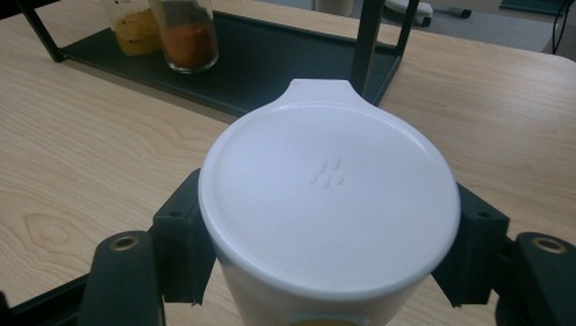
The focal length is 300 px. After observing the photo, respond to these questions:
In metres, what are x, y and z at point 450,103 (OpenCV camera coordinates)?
(0.189, -0.069, 0.342)

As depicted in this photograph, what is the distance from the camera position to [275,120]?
0.248 ft

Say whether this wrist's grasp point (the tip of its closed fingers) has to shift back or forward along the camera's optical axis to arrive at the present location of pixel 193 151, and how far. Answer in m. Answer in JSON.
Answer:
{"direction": "forward", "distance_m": 0.174}

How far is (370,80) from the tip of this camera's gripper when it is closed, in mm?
281

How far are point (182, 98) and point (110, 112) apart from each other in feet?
0.259

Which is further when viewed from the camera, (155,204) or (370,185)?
(155,204)

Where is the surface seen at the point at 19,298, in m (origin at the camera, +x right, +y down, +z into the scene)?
(-0.174, 0.087, 0.191)

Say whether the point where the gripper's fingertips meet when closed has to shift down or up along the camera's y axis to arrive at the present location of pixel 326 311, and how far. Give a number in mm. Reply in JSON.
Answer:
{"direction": "down", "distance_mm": 20}

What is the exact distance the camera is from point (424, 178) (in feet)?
0.207

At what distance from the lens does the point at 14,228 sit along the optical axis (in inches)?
8.91

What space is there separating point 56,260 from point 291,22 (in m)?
0.449

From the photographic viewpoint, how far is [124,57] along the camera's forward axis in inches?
15.29

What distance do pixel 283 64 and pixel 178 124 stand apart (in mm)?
153

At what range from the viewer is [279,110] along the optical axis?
7.8cm

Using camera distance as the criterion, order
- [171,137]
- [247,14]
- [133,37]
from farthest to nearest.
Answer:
[247,14] > [133,37] > [171,137]

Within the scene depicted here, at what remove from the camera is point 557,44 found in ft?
3.994

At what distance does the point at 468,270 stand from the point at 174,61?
0.364 metres

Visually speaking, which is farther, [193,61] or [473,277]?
[193,61]

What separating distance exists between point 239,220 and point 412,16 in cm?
37.9

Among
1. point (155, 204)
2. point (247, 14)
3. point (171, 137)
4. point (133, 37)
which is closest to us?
point (155, 204)

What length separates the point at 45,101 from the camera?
34.3 cm

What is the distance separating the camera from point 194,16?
0.317m

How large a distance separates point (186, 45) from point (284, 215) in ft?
1.094

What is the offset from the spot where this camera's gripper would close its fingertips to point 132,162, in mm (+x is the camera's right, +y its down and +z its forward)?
(-154, -7, 163)

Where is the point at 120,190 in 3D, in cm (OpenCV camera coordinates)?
(-14.4, 2.4, 25.3)

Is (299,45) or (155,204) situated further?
(299,45)

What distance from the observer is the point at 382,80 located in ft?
1.169
